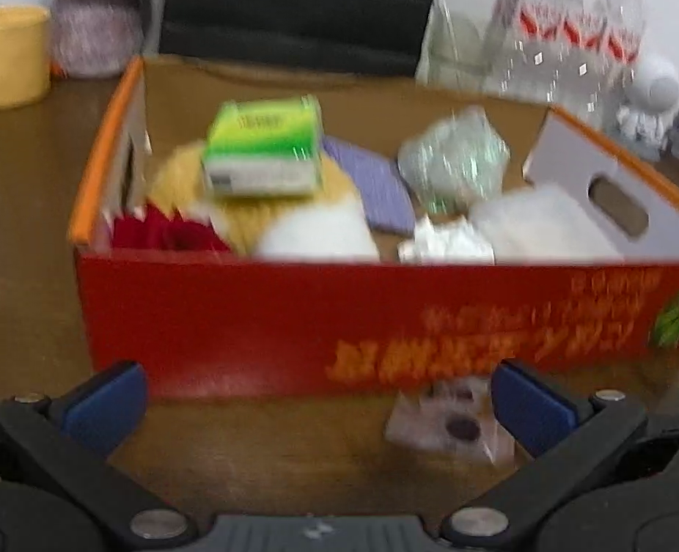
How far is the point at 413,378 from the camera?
22.2 centimetres

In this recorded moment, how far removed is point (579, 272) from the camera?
0.675 feet

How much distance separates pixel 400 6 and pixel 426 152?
21.1 cm

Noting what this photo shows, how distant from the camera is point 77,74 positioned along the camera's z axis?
48.4cm

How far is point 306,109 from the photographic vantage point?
0.838 feet

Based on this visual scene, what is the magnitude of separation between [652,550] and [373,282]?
136 millimetres

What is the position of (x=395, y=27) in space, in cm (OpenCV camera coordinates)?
(5.6, -23.8, 48.8)

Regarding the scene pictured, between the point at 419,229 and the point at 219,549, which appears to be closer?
the point at 219,549

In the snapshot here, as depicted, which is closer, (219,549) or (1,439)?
(219,549)

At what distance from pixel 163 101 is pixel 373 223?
0.164 meters

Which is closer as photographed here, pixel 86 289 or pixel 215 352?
pixel 86 289

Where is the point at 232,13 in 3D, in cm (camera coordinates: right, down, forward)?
(-10.1, -24.6, 46.7)

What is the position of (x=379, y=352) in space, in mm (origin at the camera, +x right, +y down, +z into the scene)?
(15, 29, 206)

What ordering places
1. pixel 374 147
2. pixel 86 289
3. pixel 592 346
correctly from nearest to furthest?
pixel 86 289, pixel 592 346, pixel 374 147

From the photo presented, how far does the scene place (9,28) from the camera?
0.366 metres

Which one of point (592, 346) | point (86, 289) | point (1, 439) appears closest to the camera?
point (1, 439)

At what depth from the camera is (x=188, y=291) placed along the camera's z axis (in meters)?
0.166

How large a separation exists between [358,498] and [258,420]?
49 mm

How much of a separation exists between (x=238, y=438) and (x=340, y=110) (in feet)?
0.838

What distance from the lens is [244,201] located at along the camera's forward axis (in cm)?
23.9

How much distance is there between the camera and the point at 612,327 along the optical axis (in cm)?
24.0

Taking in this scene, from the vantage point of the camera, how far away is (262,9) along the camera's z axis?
0.469 m

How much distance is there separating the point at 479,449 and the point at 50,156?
33.0 centimetres
